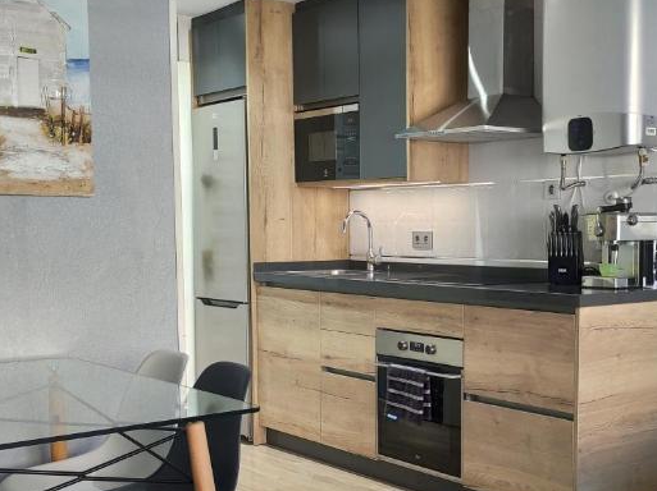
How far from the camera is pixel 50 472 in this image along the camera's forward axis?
8.47 feet

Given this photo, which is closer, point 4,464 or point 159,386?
point 159,386

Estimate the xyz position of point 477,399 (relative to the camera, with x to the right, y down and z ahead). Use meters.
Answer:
(0.59, 0.61, 3.89)

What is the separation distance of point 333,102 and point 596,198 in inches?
61.9

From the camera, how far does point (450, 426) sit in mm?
4042

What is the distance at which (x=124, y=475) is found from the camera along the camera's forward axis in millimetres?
2987

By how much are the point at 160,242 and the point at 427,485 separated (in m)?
1.59

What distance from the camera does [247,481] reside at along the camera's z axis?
15.0 ft

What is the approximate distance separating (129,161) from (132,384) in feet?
3.34

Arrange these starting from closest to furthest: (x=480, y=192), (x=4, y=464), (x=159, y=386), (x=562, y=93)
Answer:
(x=159, y=386), (x=4, y=464), (x=562, y=93), (x=480, y=192)

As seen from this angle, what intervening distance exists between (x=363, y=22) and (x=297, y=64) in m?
0.58

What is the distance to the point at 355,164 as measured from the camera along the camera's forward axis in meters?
5.03

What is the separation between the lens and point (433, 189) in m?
5.11

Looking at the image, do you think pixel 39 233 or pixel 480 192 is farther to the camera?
pixel 480 192

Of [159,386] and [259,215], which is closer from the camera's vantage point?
[159,386]

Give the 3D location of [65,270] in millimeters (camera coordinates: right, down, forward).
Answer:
(-873, 88, 3417)

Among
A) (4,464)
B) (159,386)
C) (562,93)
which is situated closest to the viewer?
(159,386)

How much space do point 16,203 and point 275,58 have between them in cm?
235

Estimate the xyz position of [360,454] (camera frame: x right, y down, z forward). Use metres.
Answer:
(0.15, 0.97, 4.58)

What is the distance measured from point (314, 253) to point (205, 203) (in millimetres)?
676

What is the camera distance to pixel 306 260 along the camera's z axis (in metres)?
5.46

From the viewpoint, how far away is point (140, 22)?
3552 millimetres

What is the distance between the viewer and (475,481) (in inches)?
154
